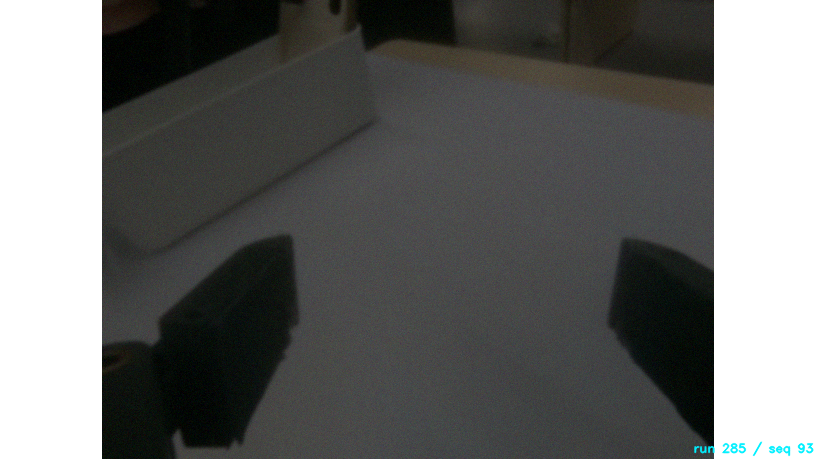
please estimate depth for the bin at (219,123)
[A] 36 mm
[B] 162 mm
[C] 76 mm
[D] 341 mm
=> D
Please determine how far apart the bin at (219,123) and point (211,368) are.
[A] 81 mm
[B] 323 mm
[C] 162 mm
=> B
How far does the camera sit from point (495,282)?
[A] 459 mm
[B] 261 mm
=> B
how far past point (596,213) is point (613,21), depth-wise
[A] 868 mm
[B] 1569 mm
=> B
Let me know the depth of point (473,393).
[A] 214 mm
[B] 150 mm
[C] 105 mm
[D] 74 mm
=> A
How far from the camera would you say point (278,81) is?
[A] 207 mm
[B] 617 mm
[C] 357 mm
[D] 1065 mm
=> C
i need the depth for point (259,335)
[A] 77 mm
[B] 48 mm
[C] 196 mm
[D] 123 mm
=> A
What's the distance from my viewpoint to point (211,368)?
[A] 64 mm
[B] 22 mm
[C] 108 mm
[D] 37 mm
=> A
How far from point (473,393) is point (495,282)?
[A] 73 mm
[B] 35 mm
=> A
